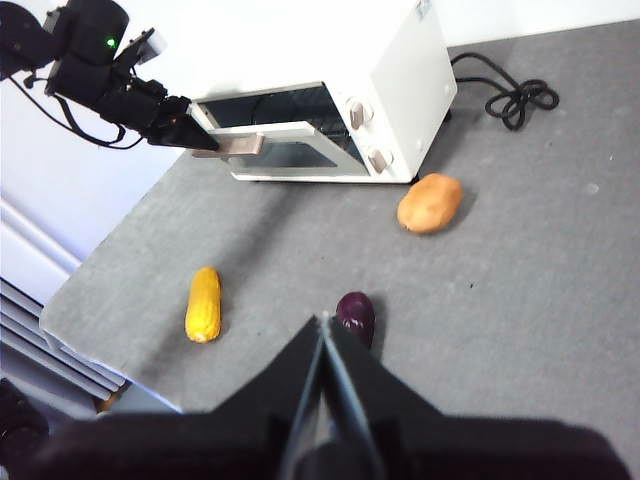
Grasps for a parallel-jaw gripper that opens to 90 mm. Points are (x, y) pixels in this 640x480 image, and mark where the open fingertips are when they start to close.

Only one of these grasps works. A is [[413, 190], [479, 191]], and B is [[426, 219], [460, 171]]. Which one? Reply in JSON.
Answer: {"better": "A", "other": "finger_hits_object"}

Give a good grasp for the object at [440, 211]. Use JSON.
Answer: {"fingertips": [[394, 214], [452, 231]]}

